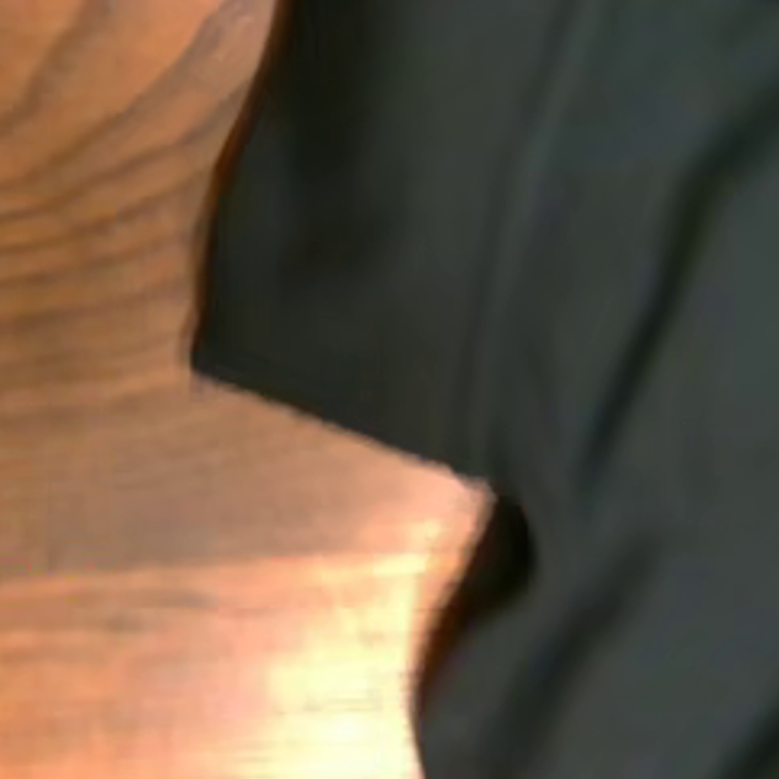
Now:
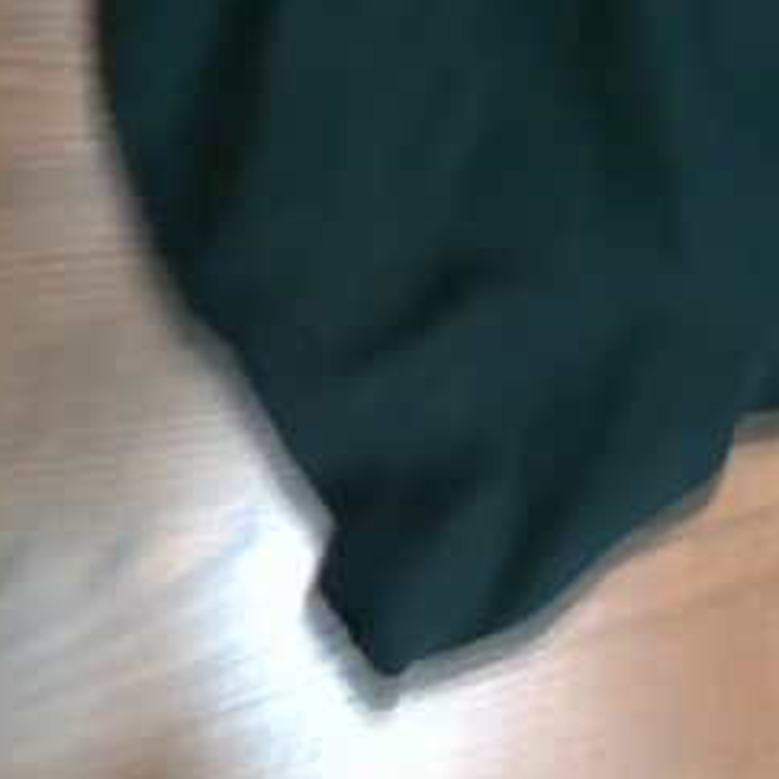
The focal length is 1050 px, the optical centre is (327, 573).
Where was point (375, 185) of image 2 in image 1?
[681, 751]
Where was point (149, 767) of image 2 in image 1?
out of view
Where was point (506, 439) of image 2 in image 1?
out of view
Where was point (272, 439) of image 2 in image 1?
out of view
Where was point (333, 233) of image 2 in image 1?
out of view
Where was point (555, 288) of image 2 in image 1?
out of view
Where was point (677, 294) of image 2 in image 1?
out of view
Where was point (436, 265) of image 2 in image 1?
out of view
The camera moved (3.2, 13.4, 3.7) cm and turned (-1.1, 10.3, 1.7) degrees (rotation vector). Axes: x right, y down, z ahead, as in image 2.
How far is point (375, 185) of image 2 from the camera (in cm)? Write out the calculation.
In image 1: (681, 751)
Lens distortion: small
With the camera's turn undone = (681, 751) rotated by (1.1, -10.3, -1.7) degrees = (485, 716)
Parallax in y = 716 - 185 = 531 px
Pixels from centre = 716 - 573 = 143 px
Depth = (focal length · move down - pixels from centre · move ahead) / parallax = (1050 · 13.4 - 143 · 3.7) / 531 = (14070 - 529.1) / 531 = 13540.9 / 531 = 25.5 cm
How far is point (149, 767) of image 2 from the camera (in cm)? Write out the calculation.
In image 1: out of view, so can't triangulate
Depth ≈ 32.2 cm
